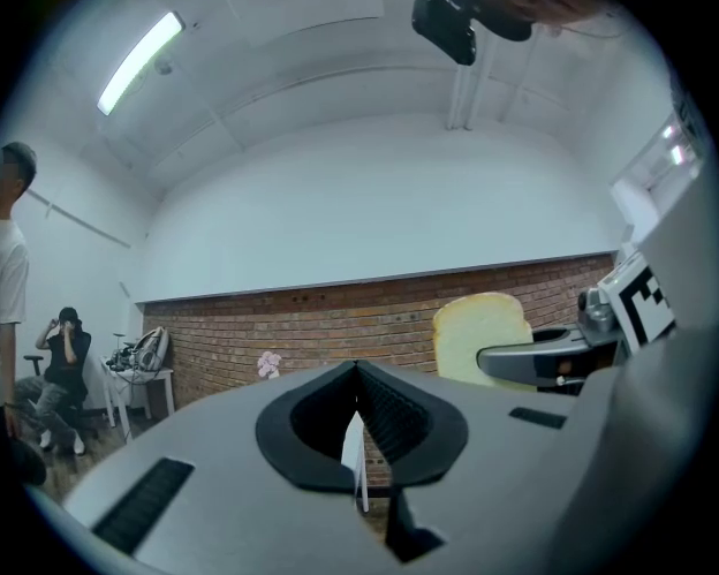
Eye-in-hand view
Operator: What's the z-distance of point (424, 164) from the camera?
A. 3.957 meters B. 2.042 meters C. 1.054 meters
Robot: C.
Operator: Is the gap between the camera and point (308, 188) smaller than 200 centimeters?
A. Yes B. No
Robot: A.
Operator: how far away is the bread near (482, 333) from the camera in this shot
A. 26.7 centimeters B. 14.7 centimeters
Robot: B.
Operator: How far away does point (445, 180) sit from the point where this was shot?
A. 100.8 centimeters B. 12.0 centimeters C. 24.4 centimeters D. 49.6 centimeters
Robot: A.
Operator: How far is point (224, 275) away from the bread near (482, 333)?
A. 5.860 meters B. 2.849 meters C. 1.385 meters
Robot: C.
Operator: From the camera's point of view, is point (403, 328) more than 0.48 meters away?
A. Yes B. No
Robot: A.
